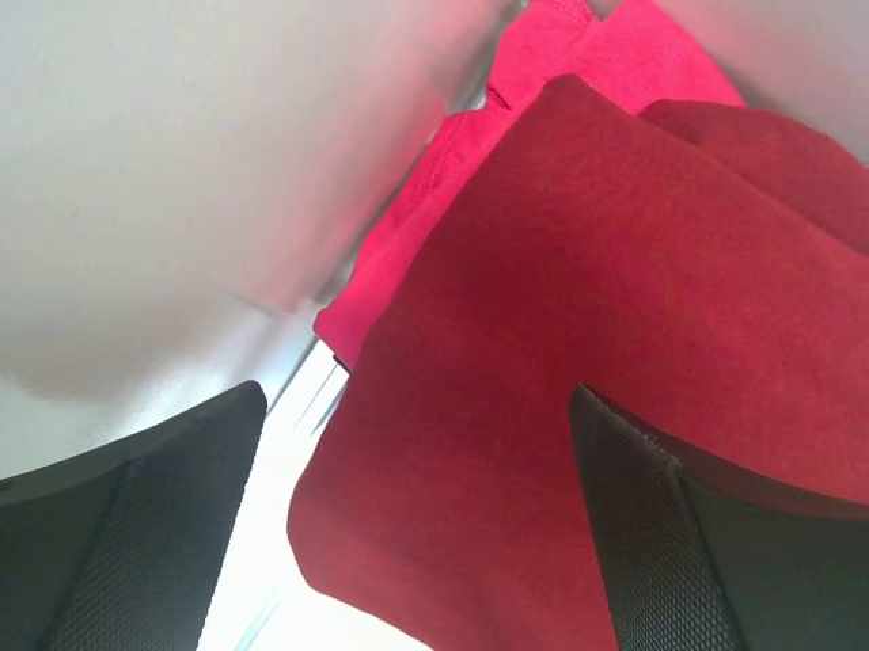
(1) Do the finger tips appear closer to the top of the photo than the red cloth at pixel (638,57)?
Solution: no
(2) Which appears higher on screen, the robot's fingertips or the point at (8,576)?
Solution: the robot's fingertips
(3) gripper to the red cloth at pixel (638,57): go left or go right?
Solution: right
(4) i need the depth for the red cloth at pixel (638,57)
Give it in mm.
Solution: roughly 209 millimeters
